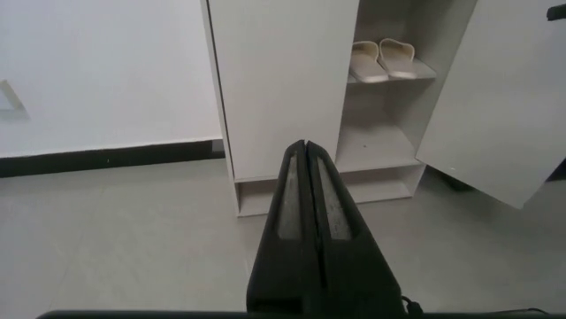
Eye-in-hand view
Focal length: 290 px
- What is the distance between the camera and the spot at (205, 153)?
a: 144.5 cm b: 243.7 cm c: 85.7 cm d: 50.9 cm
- c
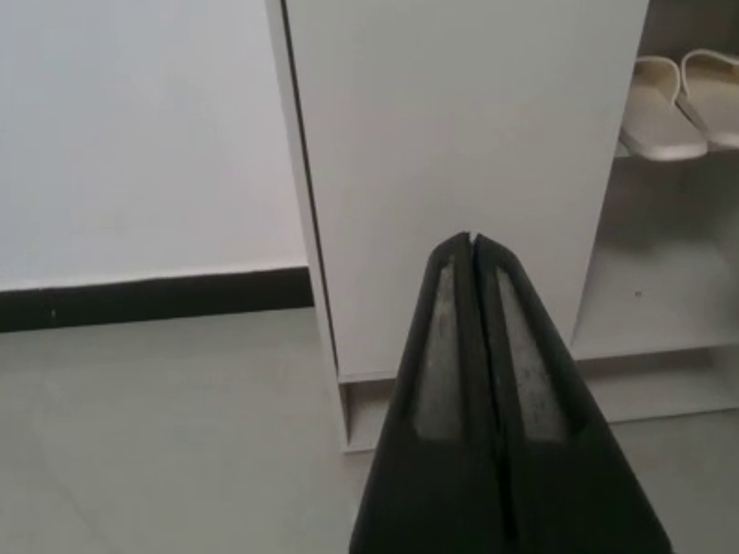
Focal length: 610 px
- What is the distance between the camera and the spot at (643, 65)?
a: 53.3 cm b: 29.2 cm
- a
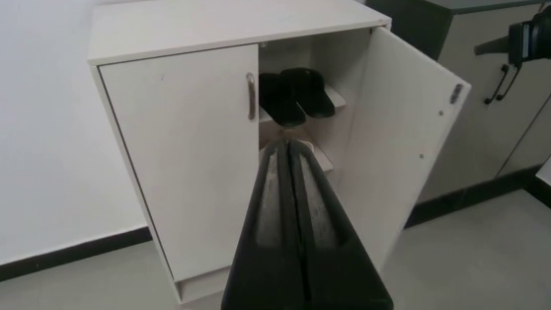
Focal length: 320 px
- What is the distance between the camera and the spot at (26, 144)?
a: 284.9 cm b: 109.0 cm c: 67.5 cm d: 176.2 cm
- c
